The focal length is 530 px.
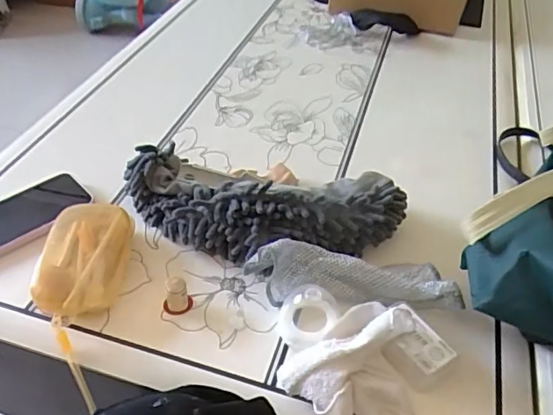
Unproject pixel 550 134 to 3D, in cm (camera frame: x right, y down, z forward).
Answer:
(36.6, -9.7, 71.1)

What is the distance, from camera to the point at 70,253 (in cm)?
55.9

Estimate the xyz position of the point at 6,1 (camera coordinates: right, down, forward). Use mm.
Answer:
(-1087, -830, 2084)

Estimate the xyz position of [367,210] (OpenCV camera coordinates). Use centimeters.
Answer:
(10.2, 0.3, 58.9)

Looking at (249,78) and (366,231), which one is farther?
(249,78)

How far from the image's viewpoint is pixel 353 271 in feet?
1.770

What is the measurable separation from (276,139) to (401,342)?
389mm

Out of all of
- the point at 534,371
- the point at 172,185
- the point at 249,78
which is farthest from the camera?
the point at 249,78

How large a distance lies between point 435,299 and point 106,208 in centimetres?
37.6

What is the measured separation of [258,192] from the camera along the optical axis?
1.903 ft

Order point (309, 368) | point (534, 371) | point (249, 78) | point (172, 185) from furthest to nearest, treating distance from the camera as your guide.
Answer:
point (249, 78) → point (172, 185) → point (534, 371) → point (309, 368)

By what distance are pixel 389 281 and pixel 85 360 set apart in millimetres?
311

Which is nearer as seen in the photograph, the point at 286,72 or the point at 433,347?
the point at 433,347

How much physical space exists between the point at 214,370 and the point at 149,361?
63mm

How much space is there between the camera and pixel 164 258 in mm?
591

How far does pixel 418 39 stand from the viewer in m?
1.055

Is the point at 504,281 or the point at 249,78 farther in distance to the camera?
the point at 249,78

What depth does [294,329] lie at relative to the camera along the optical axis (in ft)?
1.666

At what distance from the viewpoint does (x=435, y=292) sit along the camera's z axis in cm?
53.9

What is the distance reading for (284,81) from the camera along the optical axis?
906 millimetres

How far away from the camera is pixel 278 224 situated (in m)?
0.565

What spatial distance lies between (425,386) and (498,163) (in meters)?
0.421

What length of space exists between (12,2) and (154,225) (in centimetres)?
191.4
